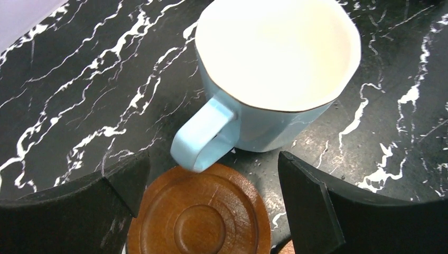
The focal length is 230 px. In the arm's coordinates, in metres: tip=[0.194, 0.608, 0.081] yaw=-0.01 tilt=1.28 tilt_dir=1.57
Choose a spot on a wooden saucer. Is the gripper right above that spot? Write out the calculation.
Wooden saucer: pixel (203, 217)
Spot straight below the gripper: (212, 156)
Offset right in the image ≈ -0.012 m
Offset up in the image ≈ -0.034 m
Image right, in the arm's axes = (cos(yaw), sin(yaw)) = (cos(-0.01), sin(-0.01)) = (1.000, -0.010)
Image up, in the arm's axes = (-sin(yaw), cos(yaw)) = (0.010, 1.000)
Move = offset right · image right + offset up · image up = -0.012 · (1.000, -0.010) + (-0.034) · (0.010, 1.000) = (-0.012, -0.034) m
New position = tip + move = (0.194, 0.608) + (-0.012, -0.034) = (0.182, 0.574) m
Length of the move = √((-0.012)² + (-0.034)²) = 0.036 m
Lined up (within 0.02 m)? 0.036 ≥ 0.02, so no
